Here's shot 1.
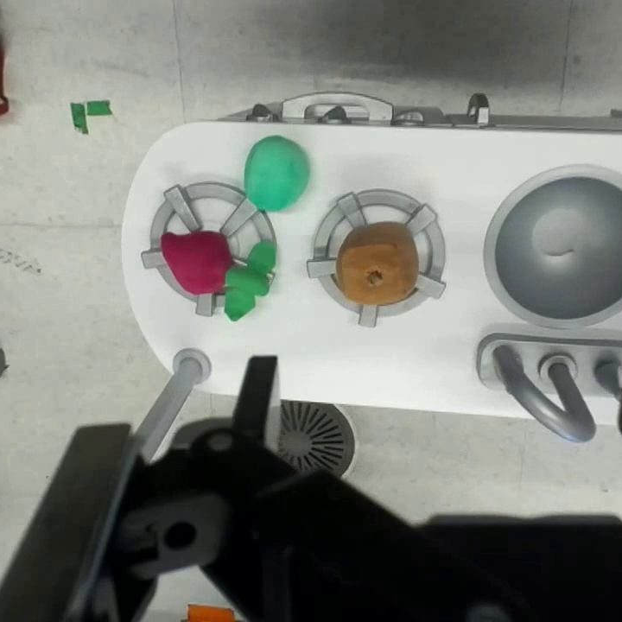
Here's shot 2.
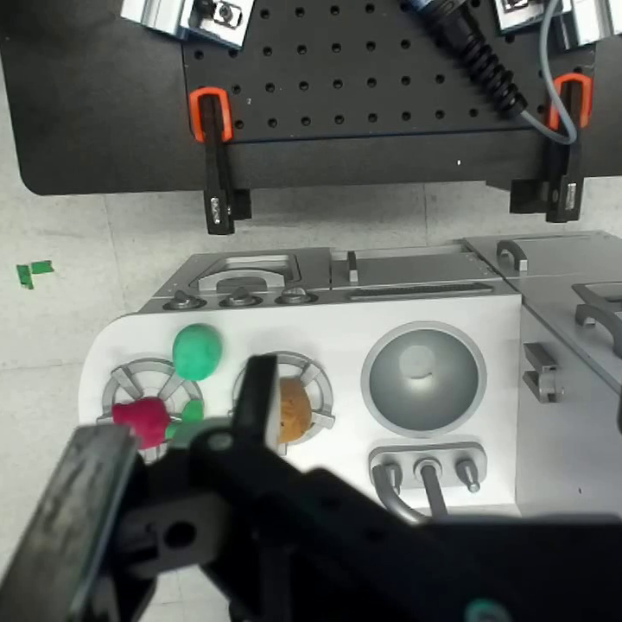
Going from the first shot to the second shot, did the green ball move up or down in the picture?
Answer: Down
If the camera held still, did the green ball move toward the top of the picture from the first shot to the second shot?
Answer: No
